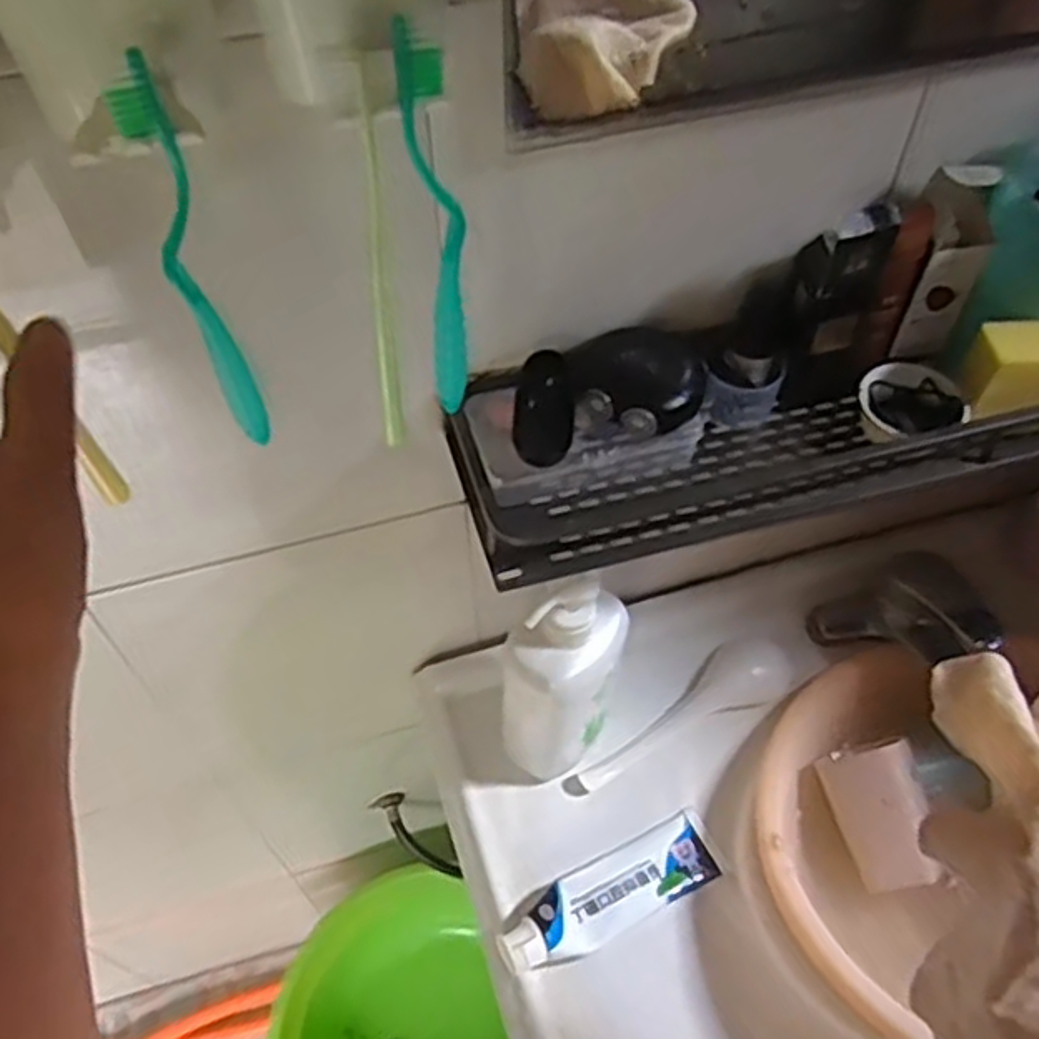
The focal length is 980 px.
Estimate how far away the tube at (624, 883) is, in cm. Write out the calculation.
Opposite edges: (502, 954), (706, 844)
True size across the view ~ 16.4 cm
Size in pixels = sqrt((706 - 502)**2 + (954 - 844)**2) = 232 px
Distance = focal length * true size / size in pixels = 980 * 16.4 / 232 = 69.3 cm
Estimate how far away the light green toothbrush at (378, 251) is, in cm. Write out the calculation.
Opposite edges: (359, 56), (396, 445)
True size across the view ~ 14.9 cm
Size in pixels = sqrt((396 - 359)**2 + (445 - 56)**2) = 391 px
Distance = focal length * true size / size in pixels = 980 * 14.9 / 391 = 37.3 cm
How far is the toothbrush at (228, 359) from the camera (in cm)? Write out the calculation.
Opposite edges: (125, 52), (263, 445)
True size across the view ~ 15.2 cm
Size in pixels = sqrt((263 - 125)**2 + (445 - 52)**2) = 417 px
Distance = focal length * true size / size in pixels = 980 * 15.2 / 417 = 35.7 cm
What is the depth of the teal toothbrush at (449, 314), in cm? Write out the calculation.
Opposite edges: (403, 17), (454, 413)
True size across the view ~ 15.1 cm
Size in pixels = sqrt((454 - 403)**2 + (413 - 17)**2) = 399 px
Distance = focal length * true size / size in pixels = 980 * 15.1 / 399 = 37.1 cm
